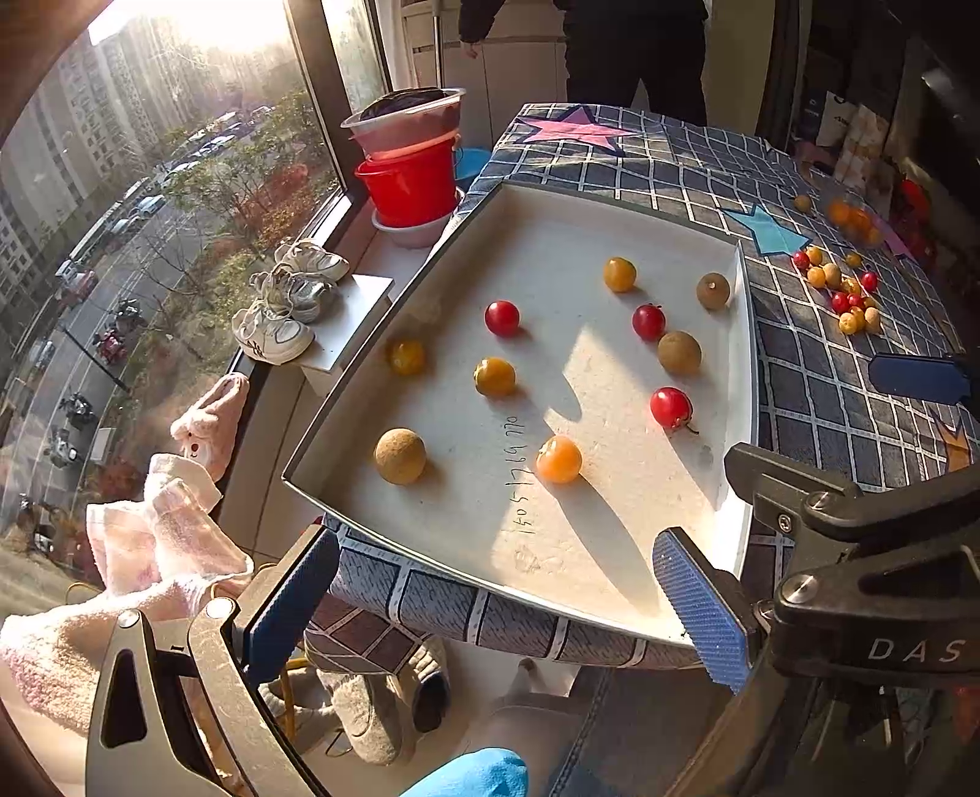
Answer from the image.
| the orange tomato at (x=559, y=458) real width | 2.3 centimeters |
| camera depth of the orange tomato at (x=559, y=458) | 17.1 centimeters |
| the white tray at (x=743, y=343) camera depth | 19.5 centimeters |
